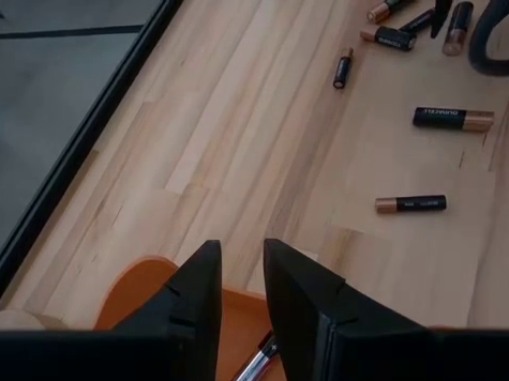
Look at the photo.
For the fingers to line up with the silvery battery at [256, 359], the hand should shift 0.023 m right.
From the fingertips, the distance to the orange tray at [138, 289] comes to 0.134 m.
Measured along the approach axis, the fingertips are short of the silvery battery at [256, 359] by 0.080 m.
To line up on the silvery battery at [256, 359], the camera view shows the gripper should go down.
